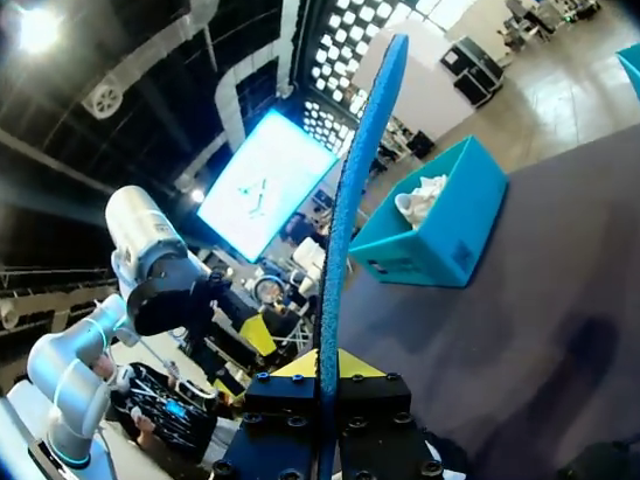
Compute the depth of the spot at [529, 313] in camera coordinates. In mm, please. Number only.

215

Compute the depth of the spot at [370, 154] in camera coordinates. In mm, please. Number only.

69

Compute the depth of the spot at [301, 417] in camera coordinates. In mm, please. Number only.

62

Compute the depth of the spot at [355, 178] in camera coordinates. In mm, please. Number only.

71

Compute the depth of the spot at [506, 101] in camera coordinates. In mm, please. Number only.

2833

